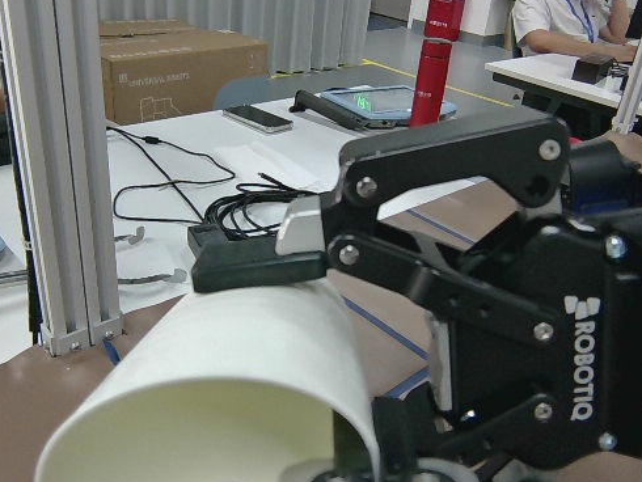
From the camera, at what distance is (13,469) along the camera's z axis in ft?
1.481

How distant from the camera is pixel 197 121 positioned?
53.00 inches

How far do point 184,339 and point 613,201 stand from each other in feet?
0.568

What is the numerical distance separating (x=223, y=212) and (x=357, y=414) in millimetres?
849

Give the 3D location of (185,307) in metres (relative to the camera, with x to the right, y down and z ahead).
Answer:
(-0.037, 0.018, 0.169)

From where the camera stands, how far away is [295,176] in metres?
1.130

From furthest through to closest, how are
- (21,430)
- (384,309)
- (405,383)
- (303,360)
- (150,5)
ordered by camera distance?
(150,5) > (384,309) > (405,383) > (21,430) > (303,360)

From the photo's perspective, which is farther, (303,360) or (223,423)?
(223,423)

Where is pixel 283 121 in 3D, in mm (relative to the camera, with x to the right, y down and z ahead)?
(-85, -273, 1374)

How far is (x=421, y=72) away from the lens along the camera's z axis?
1.294 metres

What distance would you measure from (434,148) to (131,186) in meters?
0.954

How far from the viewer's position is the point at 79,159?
18.69 inches

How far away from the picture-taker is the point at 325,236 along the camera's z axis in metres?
0.170

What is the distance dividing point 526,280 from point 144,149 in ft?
3.607

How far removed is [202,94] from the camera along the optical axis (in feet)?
10.257

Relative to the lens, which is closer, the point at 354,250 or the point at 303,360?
the point at 303,360

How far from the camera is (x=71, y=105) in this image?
17.79 inches

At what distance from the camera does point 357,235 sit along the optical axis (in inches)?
6.49

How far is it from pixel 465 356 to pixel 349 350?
0.126 ft

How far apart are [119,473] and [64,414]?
0.370 metres

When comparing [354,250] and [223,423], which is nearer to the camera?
[354,250]

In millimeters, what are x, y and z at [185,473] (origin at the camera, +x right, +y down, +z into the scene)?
(-40, 69, 185)

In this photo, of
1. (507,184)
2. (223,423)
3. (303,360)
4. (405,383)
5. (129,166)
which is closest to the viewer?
(303,360)
